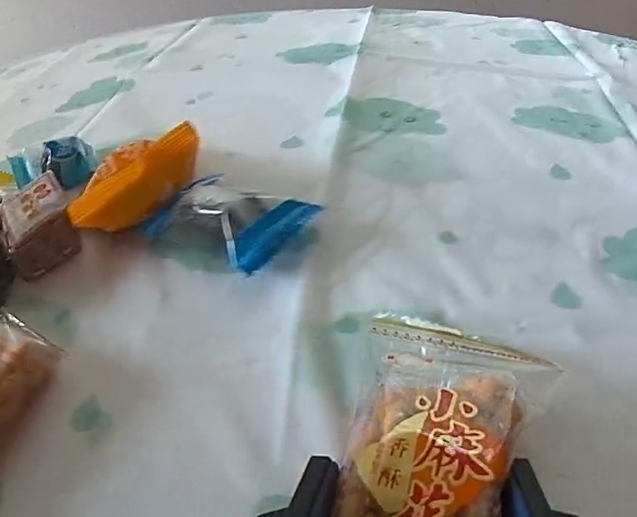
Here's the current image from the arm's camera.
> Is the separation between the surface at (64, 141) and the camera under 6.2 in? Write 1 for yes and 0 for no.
0
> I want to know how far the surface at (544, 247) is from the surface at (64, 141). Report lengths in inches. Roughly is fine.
around 10 in
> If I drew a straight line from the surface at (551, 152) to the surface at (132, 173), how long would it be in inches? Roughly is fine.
around 8 in
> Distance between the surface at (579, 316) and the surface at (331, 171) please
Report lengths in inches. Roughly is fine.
around 5 in
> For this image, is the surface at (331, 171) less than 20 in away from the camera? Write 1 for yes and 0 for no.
1
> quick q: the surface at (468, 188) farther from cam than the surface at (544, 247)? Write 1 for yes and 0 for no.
1
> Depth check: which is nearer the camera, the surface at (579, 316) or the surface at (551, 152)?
the surface at (579, 316)
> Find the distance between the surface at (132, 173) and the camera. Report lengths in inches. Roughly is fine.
around 8 in
